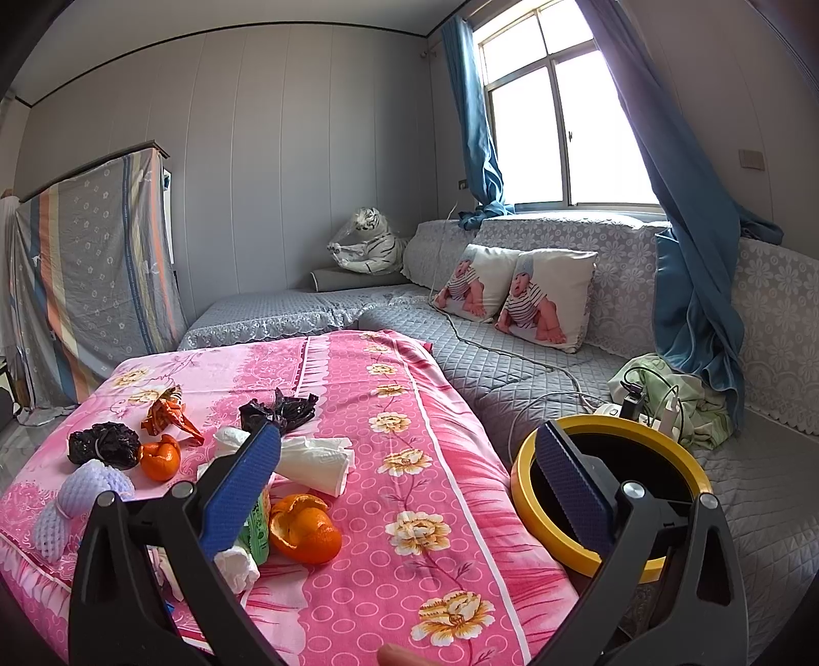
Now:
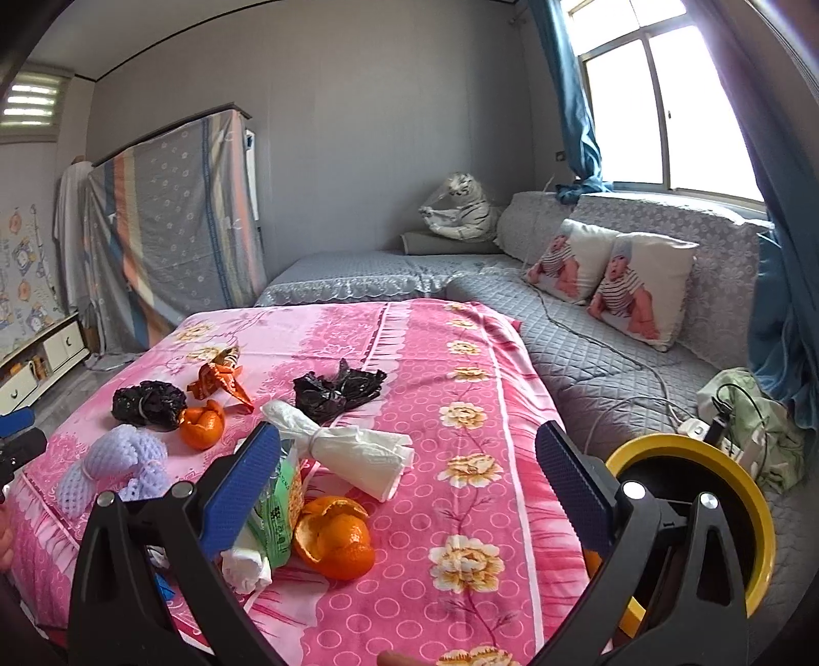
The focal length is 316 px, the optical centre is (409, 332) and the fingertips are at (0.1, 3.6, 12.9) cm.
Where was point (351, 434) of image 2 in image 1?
[300, 442]
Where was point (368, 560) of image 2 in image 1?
[337, 540]
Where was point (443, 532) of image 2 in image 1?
[392, 511]
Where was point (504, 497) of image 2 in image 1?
[437, 478]
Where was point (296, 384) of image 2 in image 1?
[241, 411]
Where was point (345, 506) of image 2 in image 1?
[307, 501]
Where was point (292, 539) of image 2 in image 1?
[269, 534]
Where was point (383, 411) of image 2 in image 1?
[320, 428]
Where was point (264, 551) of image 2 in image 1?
[248, 548]
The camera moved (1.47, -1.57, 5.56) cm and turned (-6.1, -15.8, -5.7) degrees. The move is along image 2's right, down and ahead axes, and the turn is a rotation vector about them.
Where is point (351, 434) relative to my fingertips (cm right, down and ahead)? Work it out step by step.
Same point in image 1: (300, 442)
Lens distortion: too large to triangulate
Depth ≈ 24.0 cm
Right of the camera ≈ -4.6 cm
Down from the camera ≈ 8.1 cm
From the fingertips = (right, down, depth) − fingertips = (-4.6, 8.1, 24.0) − (0.1, 3.6, 12.9) = (-4.7, 4.5, 11.1) cm
Between the fingers? no
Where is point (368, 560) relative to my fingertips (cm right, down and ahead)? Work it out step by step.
Same point in image 1: (337, 540)
Lens distortion: too large to triangulate
Depth ≈ 15.9 cm
Right of the camera ≈ -2.5 cm
Down from the camera ≈ 14.3 cm
From the fingertips = (right, down, depth) − fingertips = (-2.5, 14.3, 15.9) − (0.1, 3.6, 12.9) = (-2.6, 10.7, 3.0) cm
Between the fingers? no
